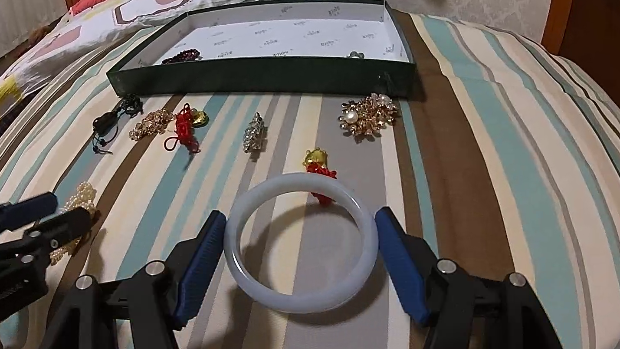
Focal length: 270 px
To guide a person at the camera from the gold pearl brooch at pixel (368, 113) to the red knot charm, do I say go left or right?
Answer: Left.
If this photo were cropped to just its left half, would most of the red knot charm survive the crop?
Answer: Yes.
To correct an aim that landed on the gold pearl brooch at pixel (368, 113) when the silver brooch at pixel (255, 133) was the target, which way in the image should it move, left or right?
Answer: Left.
